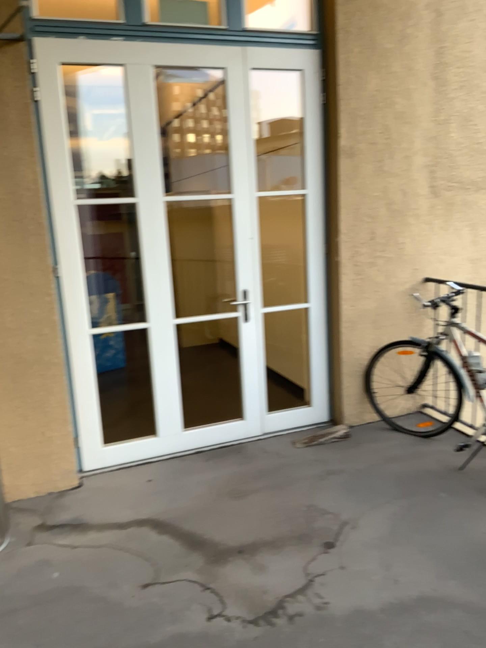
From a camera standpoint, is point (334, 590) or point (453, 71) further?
point (453, 71)

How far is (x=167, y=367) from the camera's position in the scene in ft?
11.8

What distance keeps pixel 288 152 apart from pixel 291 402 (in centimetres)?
213

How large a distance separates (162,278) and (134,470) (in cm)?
124

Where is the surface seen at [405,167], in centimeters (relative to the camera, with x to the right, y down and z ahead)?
(113, -104, 377)

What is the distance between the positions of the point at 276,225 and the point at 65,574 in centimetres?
335

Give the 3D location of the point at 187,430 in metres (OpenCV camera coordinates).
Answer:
(-0.38, 0.79, 3.76)

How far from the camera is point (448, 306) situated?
12.0 ft

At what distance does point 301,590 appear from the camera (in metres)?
2.30

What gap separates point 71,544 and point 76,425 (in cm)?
81

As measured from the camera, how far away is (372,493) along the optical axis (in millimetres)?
3008

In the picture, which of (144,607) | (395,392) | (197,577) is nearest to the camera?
(144,607)

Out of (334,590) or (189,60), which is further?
(189,60)

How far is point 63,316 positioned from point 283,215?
238 cm

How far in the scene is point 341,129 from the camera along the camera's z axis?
3.58m

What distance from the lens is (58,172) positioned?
311 centimetres

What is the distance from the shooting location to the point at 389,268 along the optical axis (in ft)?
12.7

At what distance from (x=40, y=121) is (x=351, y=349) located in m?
2.47

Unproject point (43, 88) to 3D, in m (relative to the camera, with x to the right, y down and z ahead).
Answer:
(-1.10, -1.27, 3.01)

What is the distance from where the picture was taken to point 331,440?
3727mm

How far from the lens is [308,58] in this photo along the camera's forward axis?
350 centimetres

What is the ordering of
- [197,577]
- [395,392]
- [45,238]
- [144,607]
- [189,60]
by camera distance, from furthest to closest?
[395,392]
[189,60]
[45,238]
[197,577]
[144,607]
